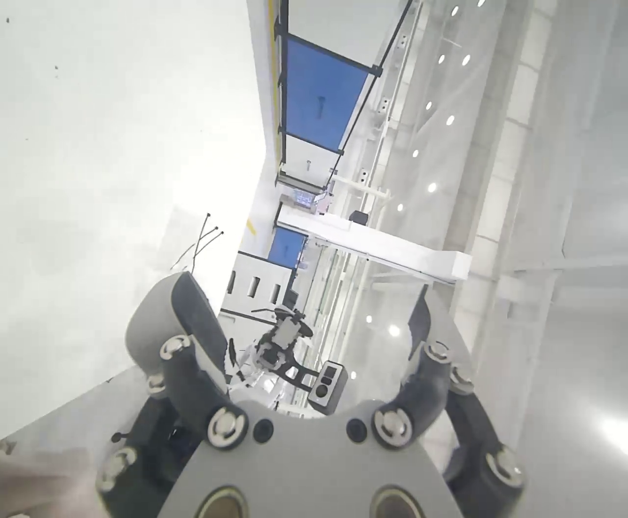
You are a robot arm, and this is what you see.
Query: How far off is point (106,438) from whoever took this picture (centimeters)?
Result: About 151.3 cm.
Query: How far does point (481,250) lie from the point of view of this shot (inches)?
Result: Roughly 123.0 in from the viewpoint.
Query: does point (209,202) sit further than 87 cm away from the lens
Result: No
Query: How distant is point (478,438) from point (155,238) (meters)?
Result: Roughly 0.374 m in a straight line.
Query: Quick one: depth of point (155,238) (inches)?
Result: About 12.2 in.
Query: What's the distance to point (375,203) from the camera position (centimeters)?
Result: I'd say 508.0 cm.
